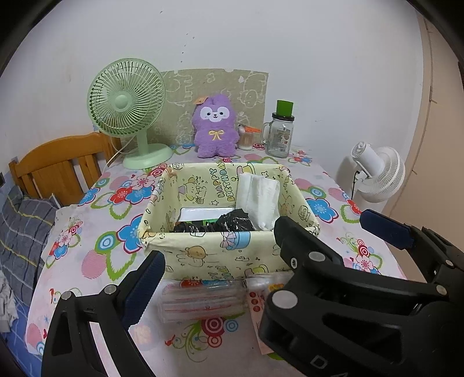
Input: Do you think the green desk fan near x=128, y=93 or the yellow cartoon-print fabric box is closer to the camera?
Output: the yellow cartoon-print fabric box
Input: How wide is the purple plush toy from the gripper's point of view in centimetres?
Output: 12.2 cm
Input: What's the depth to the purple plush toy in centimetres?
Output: 49.3 cm
